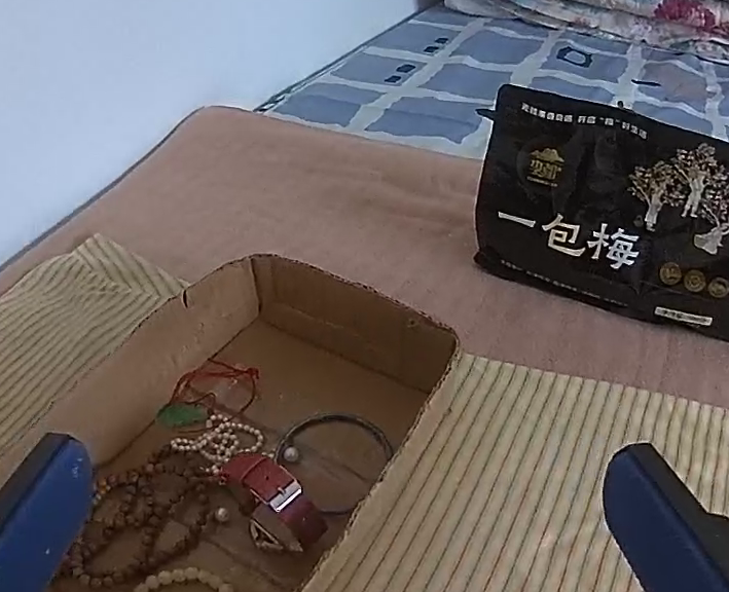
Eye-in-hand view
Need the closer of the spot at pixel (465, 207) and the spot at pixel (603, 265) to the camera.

The spot at pixel (603, 265).

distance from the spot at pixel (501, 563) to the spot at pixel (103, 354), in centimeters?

Approximately 30.7 cm.

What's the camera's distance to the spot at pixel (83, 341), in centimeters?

Approximately 44.2 cm.

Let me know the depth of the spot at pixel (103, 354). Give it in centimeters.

Approximately 43.6 cm.

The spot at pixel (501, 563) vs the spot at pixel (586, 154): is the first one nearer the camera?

Yes.

